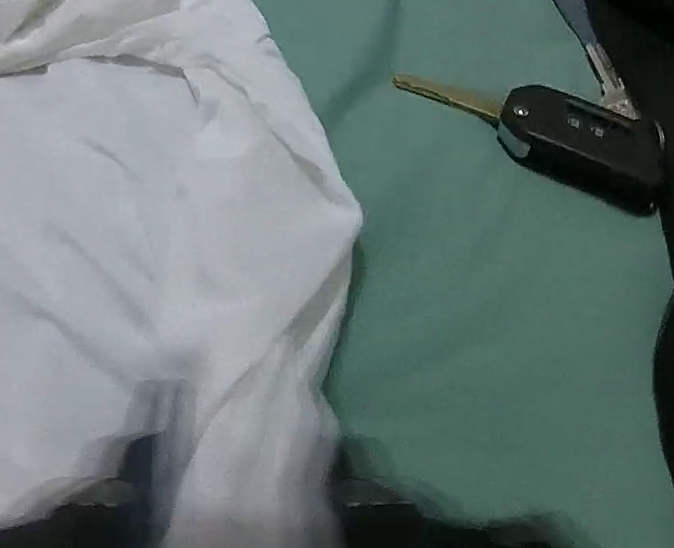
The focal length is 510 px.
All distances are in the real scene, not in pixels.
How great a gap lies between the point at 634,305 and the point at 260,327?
11.2cm

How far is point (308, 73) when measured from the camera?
0.187 m

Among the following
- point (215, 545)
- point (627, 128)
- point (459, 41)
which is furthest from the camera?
point (459, 41)

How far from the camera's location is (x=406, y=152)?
6.62 inches

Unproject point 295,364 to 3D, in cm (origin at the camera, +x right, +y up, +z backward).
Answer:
(-1.0, -2.2, -12.2)

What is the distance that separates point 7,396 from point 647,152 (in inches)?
8.61

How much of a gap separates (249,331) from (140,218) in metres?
0.051

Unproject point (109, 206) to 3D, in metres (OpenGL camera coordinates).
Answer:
(-0.069, 0.021, -0.142)

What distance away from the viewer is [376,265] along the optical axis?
0.483 ft

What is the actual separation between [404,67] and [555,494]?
0.524 ft

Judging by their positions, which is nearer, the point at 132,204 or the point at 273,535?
the point at 273,535

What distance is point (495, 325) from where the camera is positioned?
13.6 cm

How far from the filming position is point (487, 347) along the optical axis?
0.436 ft

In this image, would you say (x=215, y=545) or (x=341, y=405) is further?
(x=341, y=405)

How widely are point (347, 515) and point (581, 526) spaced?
6.9 cm

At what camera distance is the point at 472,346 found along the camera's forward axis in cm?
13.3

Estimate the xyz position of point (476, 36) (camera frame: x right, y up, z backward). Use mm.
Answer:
(65, 102, -201)

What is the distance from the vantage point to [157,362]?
12.0 centimetres

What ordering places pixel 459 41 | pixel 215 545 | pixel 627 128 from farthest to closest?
pixel 459 41
pixel 627 128
pixel 215 545

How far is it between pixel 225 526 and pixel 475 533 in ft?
0.180

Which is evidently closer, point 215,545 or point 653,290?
point 215,545

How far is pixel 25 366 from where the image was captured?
11.6 cm

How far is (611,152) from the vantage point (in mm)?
155
